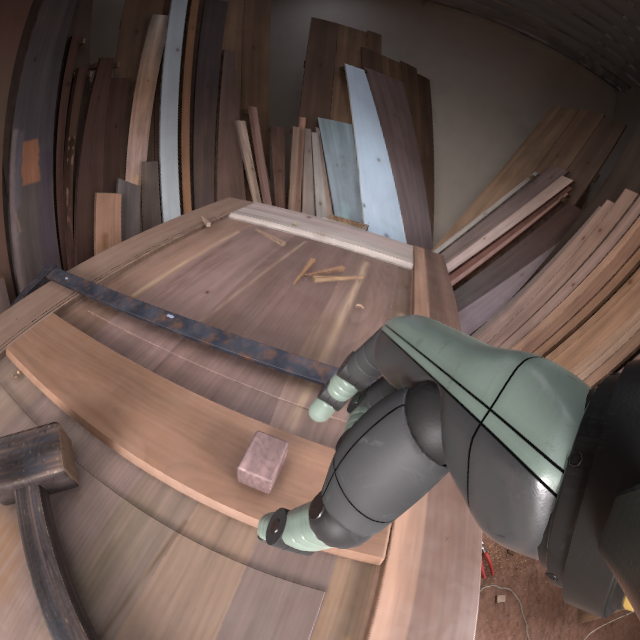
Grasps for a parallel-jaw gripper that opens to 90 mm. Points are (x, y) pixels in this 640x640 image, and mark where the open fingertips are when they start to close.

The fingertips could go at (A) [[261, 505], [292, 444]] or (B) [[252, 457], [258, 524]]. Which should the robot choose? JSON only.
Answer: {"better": "A", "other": "finger_hits_object"}

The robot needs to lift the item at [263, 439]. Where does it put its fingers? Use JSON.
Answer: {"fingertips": [[236, 456], [289, 477]]}

